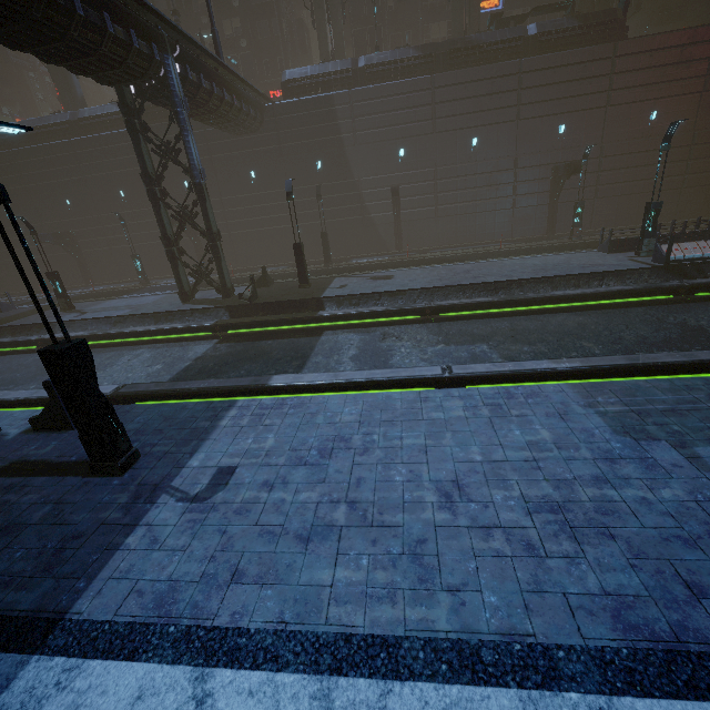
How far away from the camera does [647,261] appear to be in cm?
1659

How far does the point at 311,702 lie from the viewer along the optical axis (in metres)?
3.16

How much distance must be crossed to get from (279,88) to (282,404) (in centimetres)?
4033

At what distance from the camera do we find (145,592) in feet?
14.1

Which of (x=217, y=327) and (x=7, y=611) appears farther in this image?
(x=217, y=327)

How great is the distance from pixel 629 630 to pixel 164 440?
7716 mm

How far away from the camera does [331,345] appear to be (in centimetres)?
1441

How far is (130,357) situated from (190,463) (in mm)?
11938

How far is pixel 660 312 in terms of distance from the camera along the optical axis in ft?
44.3

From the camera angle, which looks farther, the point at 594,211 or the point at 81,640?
the point at 594,211

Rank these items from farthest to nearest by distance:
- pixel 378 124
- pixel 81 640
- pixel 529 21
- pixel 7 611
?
1. pixel 529 21
2. pixel 378 124
3. pixel 7 611
4. pixel 81 640

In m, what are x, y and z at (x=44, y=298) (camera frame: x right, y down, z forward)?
(-25.22, -4.56, 28.88)

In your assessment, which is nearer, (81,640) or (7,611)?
(81,640)

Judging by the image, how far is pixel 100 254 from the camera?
33625 millimetres

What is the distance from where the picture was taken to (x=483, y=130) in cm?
2659

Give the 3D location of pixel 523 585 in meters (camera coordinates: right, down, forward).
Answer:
(1.83, 2.51, 3.87)

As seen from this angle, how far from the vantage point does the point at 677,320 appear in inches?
498

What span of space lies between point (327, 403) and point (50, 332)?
16.6ft

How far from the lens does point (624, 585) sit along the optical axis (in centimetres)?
375

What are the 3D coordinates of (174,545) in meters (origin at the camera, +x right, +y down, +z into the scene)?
(-2.49, 2.63, 4.91)

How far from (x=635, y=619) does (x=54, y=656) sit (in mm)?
5954

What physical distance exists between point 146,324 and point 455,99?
26029 millimetres

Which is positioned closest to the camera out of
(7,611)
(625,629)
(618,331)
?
(625,629)
